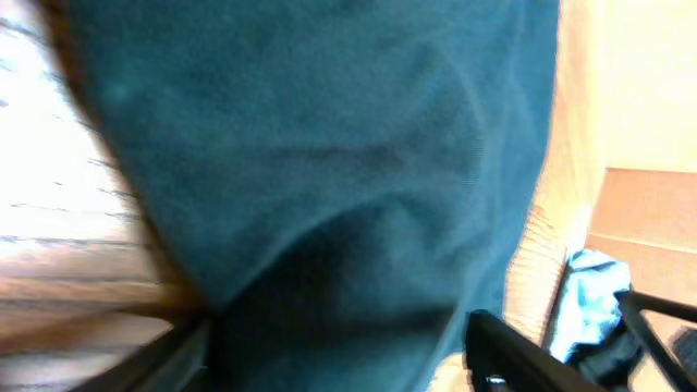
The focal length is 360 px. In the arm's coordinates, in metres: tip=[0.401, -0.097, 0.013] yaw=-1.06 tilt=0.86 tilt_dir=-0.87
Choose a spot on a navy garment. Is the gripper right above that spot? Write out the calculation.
Navy garment: pixel (325, 125)
Where the gripper would land: (346, 321)
Error right in the image ≈ 0.004 m
Error up in the image ≈ 0.050 m
Image right, in the arm's axes = (cos(yaw), sin(yaw)) = (cos(-1.06), sin(-1.06)) = (0.489, -0.872)
Image up, in the arm's axes = (-sin(yaw), cos(yaw)) = (0.872, 0.489)
Move = error right · image right + error up · image up = 0.004 · (0.489, -0.872) + 0.050 · (0.872, 0.489) = (0.046, 0.021) m
Goal = tip + move = (0.401, -0.097) + (0.046, 0.021) = (0.447, -0.076) m
Distance to move = √(0.046² + 0.021²) = 0.051 m
Lined up (within 0.02 m)? 0.051 ≥ 0.02, so no
